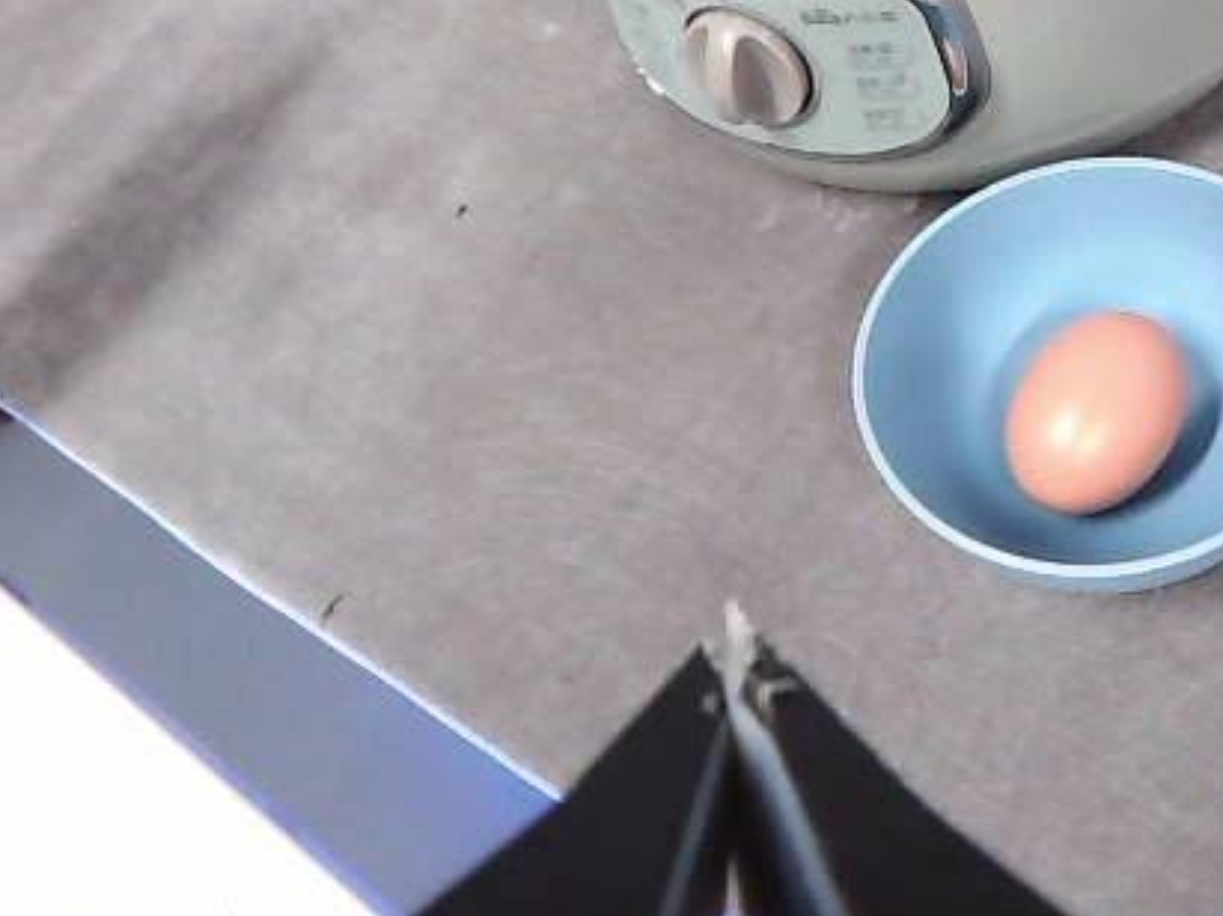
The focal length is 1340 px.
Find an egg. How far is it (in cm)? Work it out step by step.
Pixel: (1093, 420)
Edges: (1049, 507), (1144, 318)
Span in pixels = sqrt((1144 - 1049)**2 + (507 - 318)**2) = 212 px
Actual span ~ 5.6 cm
Depth = focal length * actual span / span in pixels = 1340 * 5.6 / 212 = 35.4 cm
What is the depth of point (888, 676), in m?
0.37
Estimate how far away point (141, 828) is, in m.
0.42
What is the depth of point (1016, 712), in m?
0.35
